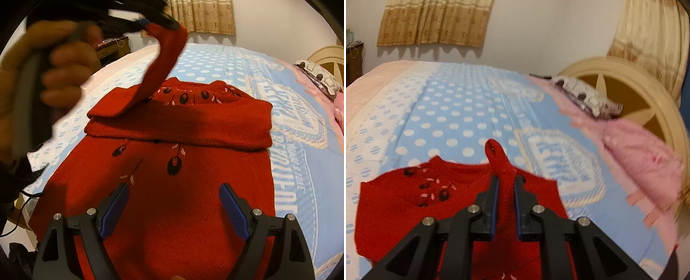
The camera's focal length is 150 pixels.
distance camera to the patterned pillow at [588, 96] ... 37.0 in
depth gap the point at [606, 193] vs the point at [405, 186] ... 6.9 in
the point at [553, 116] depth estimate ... 26.9 in
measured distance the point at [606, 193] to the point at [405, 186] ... 20.8 in
